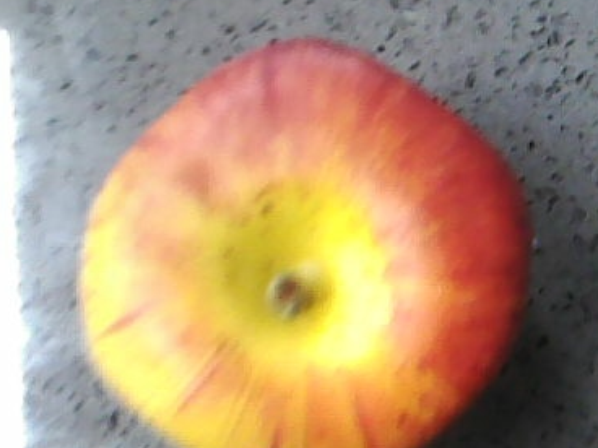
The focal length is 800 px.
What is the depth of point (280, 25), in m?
0.18
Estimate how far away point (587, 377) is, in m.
0.18
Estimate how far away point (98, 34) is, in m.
0.18
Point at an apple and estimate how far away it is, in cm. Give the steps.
Pixel: (307, 249)
Edge pixels: (159, 429), (450, 112)
Size in the image = √((450 - 159)² + (429 - 112)²) = 430 px
Actual size ≈ 6.6 cm
Distance = focal length × actual size / size in the image = 800 × 6.6 / 430 = 12.3 cm
